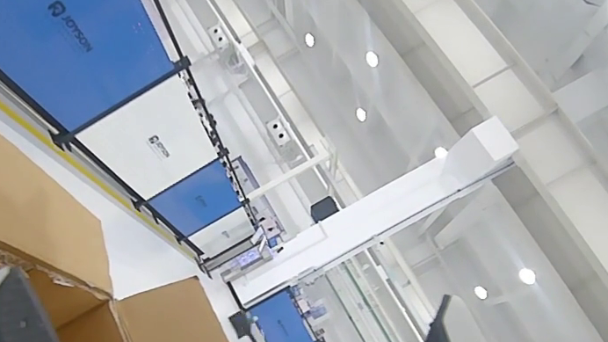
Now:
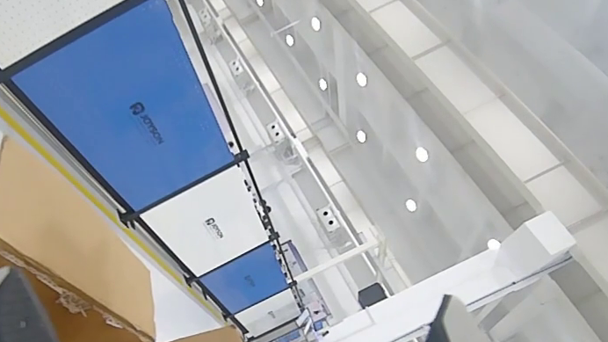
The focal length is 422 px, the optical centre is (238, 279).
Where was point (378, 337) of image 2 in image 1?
[331, 250]
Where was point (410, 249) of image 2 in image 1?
[360, 159]
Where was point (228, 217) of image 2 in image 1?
[173, 134]
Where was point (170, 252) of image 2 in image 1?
[114, 175]
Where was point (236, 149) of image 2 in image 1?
[176, 57]
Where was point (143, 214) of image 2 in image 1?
[79, 135]
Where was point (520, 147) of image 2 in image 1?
[469, 49]
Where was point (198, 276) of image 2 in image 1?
[146, 199]
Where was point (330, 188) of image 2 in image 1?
[279, 99]
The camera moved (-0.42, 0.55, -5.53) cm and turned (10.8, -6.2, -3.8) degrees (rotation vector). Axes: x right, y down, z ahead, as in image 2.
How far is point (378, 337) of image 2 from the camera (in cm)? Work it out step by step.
In image 1: (331, 250)
Lens distortion: small
Without the rotation = (331, 250) rotated by (-10.8, 6.2, 3.8) degrees = (380, 338)
Shift in x = 380 − 378 = 2 px, too small to triangulate
Depth ≈ 565.0 cm
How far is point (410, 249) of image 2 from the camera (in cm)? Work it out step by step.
In image 1: (360, 159)
Lens distortion: small
Without the rotation = (360, 159) rotated by (-10.8, 6.2, 3.8) degrees = (412, 248)
Shift in x = 412 − 410 = 2 px, too small to triangulate
Depth ≈ 656.1 cm
